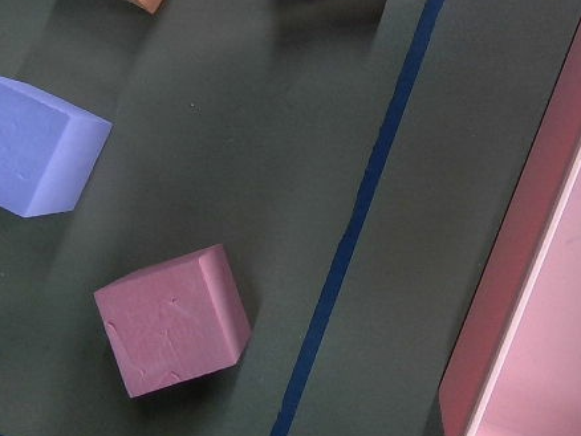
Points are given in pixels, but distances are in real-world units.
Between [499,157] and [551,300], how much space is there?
0.09 meters

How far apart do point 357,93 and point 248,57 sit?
7.1 cm

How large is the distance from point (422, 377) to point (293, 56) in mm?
212

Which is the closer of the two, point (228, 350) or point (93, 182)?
point (228, 350)

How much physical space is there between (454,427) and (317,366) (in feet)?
0.33

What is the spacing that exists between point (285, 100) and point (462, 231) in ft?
0.44

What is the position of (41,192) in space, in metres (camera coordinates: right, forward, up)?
(-0.133, 0.339, 0.014)

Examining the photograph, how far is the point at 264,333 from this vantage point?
38.6cm

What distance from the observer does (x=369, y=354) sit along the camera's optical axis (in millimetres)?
381

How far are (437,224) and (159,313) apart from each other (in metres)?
0.17

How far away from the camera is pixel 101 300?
33.4 cm

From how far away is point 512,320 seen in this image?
0.27m

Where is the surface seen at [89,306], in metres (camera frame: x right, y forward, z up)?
(-0.124, 0.395, -0.055)

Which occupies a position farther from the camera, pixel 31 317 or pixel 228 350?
pixel 31 317

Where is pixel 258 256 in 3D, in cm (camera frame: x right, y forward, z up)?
(-2.0, 38.3, -2.3)

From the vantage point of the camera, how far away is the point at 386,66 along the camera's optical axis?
1.206 feet

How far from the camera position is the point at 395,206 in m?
0.37

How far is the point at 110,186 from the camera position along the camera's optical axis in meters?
0.39

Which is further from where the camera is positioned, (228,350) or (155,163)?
(155,163)

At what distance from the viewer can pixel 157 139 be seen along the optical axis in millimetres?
384

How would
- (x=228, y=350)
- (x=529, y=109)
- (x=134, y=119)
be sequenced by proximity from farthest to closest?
(x=134, y=119) > (x=529, y=109) > (x=228, y=350)

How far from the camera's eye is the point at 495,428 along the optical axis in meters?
0.37

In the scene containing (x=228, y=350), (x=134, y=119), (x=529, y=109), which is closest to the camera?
(x=228, y=350)
